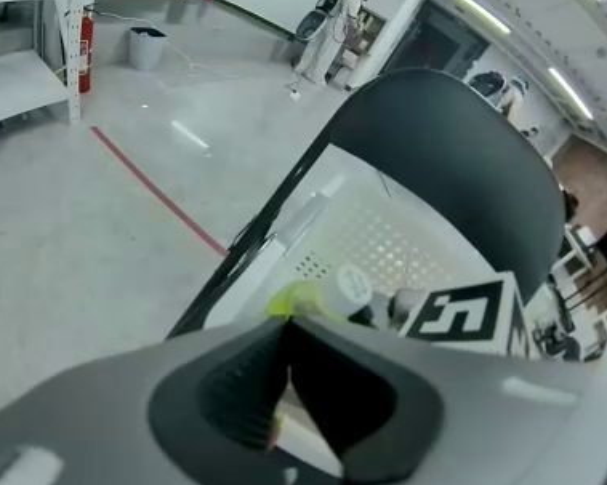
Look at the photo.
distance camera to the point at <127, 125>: 34.8 in
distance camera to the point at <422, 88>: 10.8 in
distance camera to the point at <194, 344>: 3.2 in
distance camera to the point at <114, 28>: 33.8 in
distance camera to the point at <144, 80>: 44.1 in
